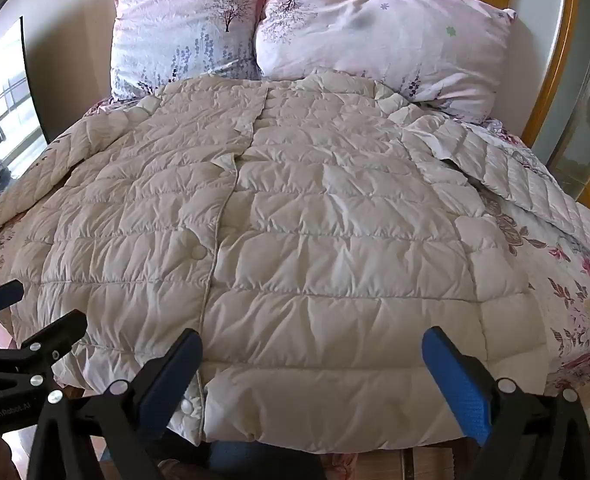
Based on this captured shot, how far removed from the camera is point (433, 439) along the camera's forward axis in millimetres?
102

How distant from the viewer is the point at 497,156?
0.307 meters

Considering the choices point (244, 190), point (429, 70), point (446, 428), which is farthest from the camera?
point (429, 70)

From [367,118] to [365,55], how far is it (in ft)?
0.568

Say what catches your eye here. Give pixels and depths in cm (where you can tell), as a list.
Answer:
- round button (200,252): 16.3 cm
- flowered bedspread (586,304)

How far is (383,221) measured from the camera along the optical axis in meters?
0.182

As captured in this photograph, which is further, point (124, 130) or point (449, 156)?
point (124, 130)

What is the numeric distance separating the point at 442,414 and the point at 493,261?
0.120 m

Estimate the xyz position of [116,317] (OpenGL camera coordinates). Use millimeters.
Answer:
(-117, -48, -138)

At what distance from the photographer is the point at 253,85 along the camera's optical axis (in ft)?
1.406

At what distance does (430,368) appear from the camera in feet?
0.293

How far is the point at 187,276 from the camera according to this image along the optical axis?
0.497 ft

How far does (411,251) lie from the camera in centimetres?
16.5

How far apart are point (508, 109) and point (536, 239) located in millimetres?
529

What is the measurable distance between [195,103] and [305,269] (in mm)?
364

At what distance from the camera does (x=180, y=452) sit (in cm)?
23.5

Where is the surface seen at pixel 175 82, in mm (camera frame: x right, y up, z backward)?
(-235, 306, -410)

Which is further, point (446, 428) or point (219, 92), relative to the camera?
point (219, 92)
